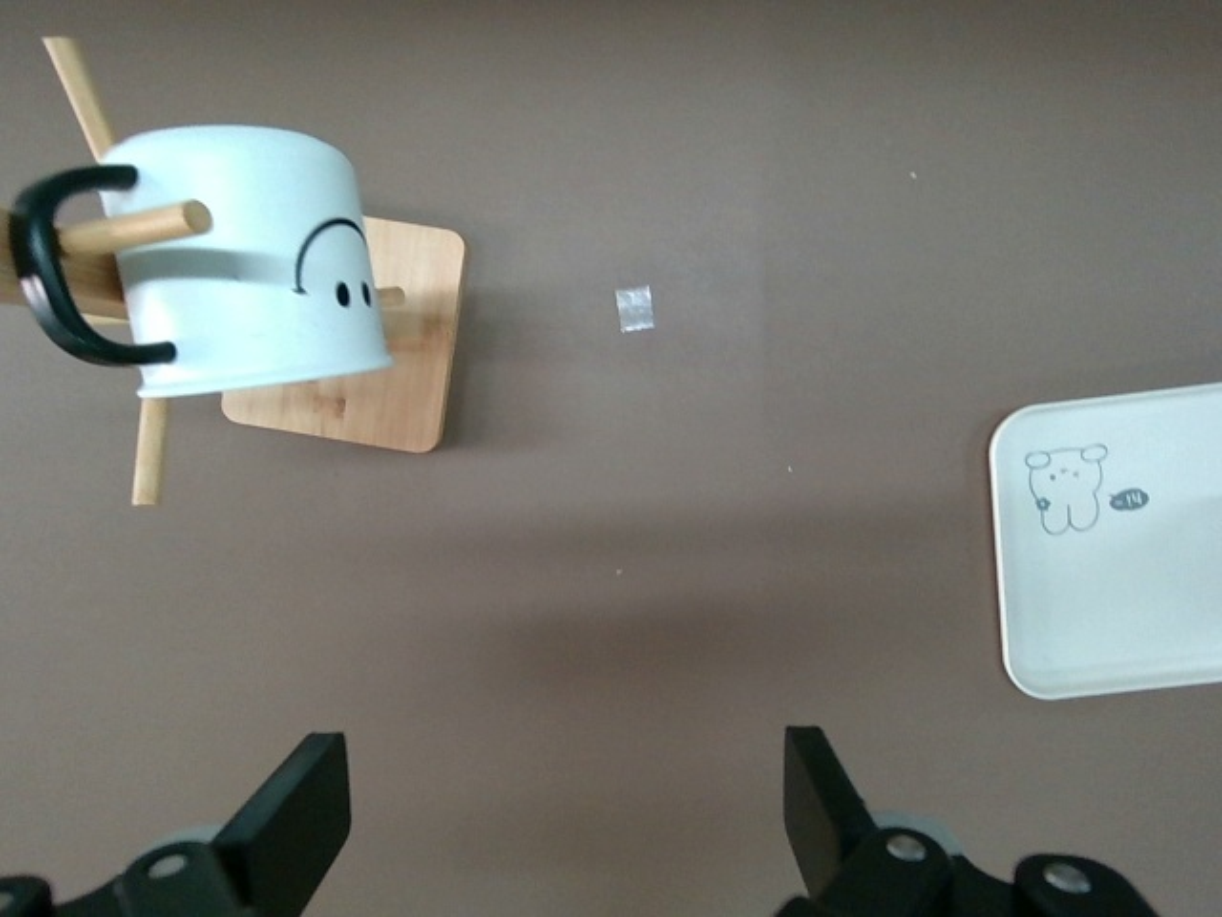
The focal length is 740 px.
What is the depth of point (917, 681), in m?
0.554
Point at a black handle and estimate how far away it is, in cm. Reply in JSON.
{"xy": [31, 220], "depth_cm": 21.8}
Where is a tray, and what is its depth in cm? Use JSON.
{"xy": [1104, 482], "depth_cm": 53.5}
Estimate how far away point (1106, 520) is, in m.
0.538
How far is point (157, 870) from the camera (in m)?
0.102
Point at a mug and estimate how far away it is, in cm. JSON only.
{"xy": [260, 300], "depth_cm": 25.4}
